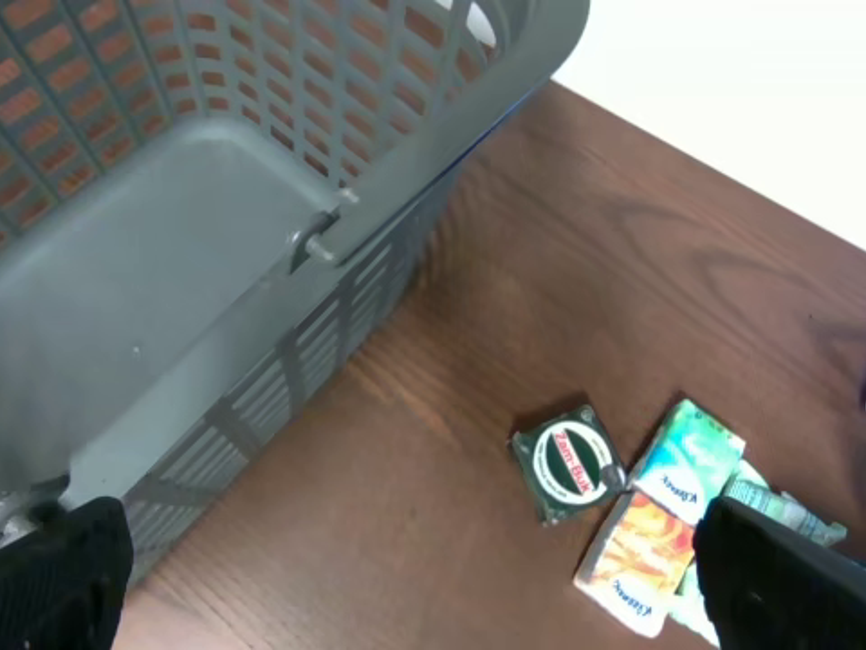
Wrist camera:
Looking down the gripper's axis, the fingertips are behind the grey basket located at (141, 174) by 385 millimetres.
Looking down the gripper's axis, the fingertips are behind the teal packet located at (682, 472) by 242 millimetres.
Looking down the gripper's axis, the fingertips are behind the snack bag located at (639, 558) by 200 millimetres.
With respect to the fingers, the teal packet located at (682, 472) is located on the right.
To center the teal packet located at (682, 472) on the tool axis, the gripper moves 187 millimetres to the right and 192 millimetres down.
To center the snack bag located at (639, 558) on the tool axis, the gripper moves 149 millimetres to the right and 227 millimetres down.
